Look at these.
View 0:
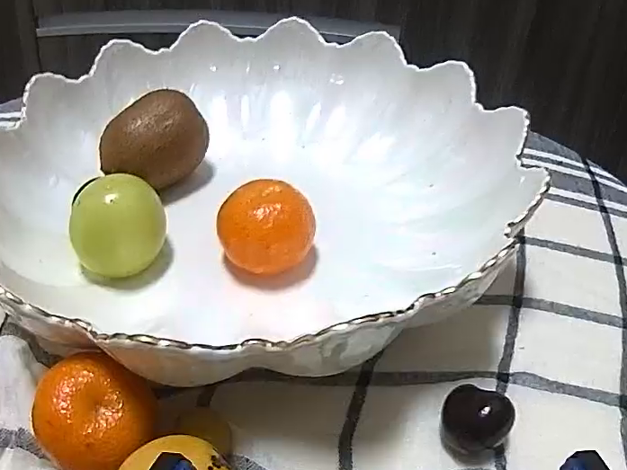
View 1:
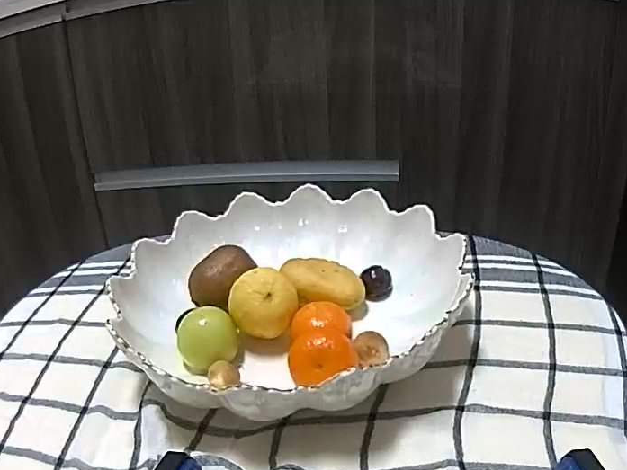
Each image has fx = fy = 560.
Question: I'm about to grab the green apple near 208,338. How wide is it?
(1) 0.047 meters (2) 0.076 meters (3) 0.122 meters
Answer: 1

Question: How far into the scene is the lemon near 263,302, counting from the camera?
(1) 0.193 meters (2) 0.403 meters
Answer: 2

